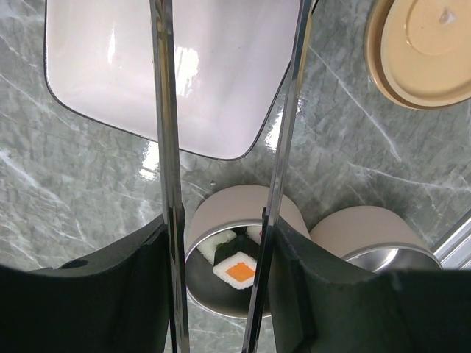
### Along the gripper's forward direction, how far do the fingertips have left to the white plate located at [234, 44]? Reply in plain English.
4.7 inches forward.

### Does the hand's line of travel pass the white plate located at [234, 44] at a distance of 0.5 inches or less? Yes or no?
No.

